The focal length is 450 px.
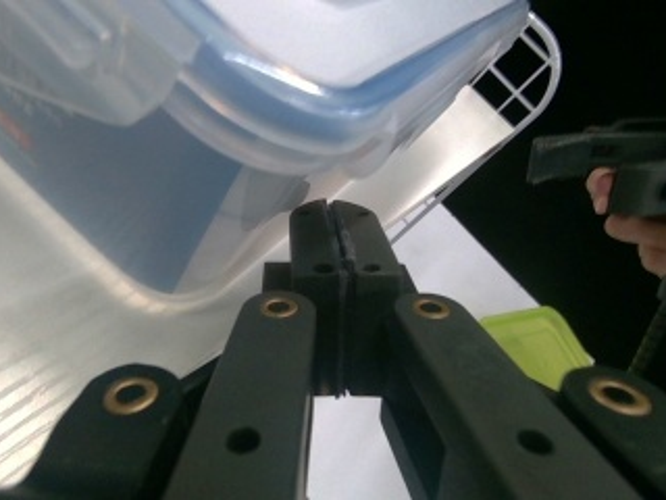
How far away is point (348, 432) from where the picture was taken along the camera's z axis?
0.348 m

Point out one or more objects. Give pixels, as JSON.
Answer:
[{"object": "box", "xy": [169, 134]}]

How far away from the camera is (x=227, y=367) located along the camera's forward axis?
0.205 ft

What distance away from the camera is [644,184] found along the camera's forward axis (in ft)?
0.674

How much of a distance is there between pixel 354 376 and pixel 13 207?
30.1 centimetres

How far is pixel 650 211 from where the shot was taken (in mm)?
211

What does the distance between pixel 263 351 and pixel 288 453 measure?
0.064 feet

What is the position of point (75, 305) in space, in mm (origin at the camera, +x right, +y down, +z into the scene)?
(-163, 35, 274)

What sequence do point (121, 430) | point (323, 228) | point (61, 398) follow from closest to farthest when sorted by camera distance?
point (121, 430), point (323, 228), point (61, 398)

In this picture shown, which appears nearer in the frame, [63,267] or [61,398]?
[61,398]

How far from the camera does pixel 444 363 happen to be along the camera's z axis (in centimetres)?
6.6

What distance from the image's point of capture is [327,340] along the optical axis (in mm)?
90

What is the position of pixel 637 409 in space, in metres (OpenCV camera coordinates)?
(0.038, 0.020, 0.059)

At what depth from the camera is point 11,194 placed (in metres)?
0.294

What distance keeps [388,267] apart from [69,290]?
259 millimetres

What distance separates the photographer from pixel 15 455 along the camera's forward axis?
8.61 inches

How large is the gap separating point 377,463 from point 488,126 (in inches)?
9.99

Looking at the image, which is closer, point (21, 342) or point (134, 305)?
point (21, 342)
